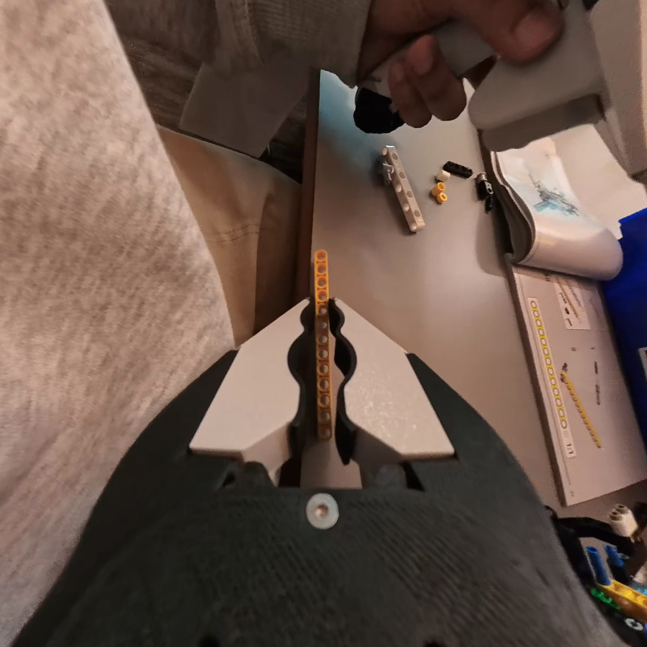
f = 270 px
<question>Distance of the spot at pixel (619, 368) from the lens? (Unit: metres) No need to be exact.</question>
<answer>0.26 metres</answer>
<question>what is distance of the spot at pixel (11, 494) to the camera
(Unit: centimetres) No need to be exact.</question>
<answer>6 centimetres</answer>
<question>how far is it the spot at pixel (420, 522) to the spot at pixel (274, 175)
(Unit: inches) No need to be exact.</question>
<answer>10 inches</answer>
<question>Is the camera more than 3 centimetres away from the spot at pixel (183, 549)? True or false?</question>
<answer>true</answer>
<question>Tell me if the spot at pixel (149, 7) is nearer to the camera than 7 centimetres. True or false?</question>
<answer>false</answer>
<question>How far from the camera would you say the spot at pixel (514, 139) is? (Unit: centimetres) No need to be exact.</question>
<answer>15 centimetres</answer>
